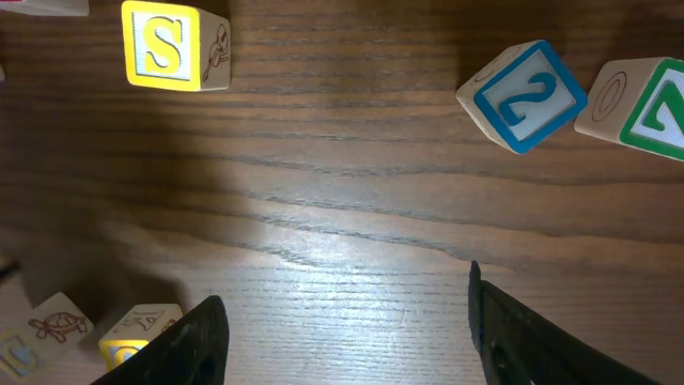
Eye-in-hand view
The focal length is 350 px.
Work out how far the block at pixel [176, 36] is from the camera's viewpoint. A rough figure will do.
Depth: 126 millimetres.
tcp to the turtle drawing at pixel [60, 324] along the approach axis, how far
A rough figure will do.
75 millimetres.
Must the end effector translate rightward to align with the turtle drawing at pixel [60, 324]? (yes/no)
no
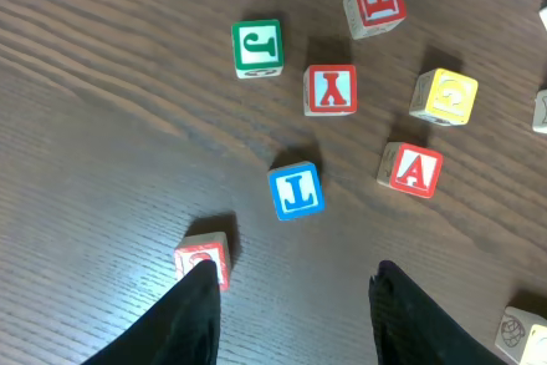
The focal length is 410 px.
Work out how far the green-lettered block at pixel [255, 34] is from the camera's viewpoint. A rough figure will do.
Depth: 250 millimetres.
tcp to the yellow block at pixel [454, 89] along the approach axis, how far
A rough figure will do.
179 millimetres.
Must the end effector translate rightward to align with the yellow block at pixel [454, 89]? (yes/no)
yes
